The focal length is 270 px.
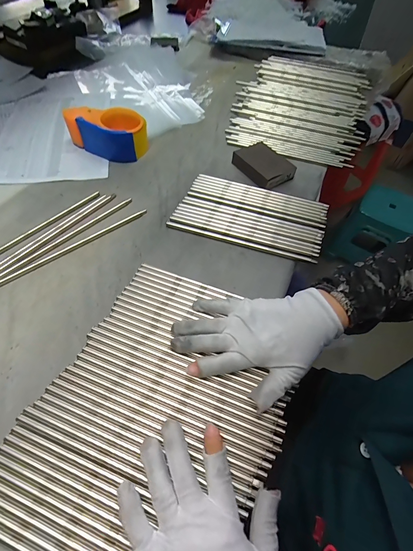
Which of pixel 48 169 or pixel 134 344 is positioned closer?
pixel 134 344

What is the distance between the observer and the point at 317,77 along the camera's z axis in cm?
63.5

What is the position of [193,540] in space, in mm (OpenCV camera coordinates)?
(-10, 196, 200)

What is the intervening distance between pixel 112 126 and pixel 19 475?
0.516 m

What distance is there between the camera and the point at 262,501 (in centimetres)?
22.4

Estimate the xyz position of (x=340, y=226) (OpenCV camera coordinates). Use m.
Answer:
(0.604, -0.220, 1.218)

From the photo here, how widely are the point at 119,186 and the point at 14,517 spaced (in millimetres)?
424

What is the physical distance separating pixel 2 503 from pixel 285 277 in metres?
0.368

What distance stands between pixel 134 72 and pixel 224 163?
1.429 ft

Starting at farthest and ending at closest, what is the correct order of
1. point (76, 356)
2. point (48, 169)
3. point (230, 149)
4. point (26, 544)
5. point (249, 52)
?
1. point (249, 52)
2. point (230, 149)
3. point (48, 169)
4. point (76, 356)
5. point (26, 544)

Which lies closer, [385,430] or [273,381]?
[385,430]

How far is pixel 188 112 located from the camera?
0.597 m

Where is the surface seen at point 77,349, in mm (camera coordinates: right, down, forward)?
(-143, 83, 301)

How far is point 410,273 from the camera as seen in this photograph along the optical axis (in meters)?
0.285

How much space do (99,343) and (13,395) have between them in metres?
0.092

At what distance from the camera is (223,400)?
276mm

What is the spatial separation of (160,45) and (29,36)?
0.341m

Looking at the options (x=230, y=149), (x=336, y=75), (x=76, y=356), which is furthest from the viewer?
(x=336, y=75)

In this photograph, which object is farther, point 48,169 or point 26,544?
point 48,169

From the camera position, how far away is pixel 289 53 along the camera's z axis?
2.347 feet

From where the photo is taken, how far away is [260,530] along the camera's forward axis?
213mm

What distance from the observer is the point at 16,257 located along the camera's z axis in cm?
36.8

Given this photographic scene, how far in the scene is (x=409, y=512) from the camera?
16.4cm
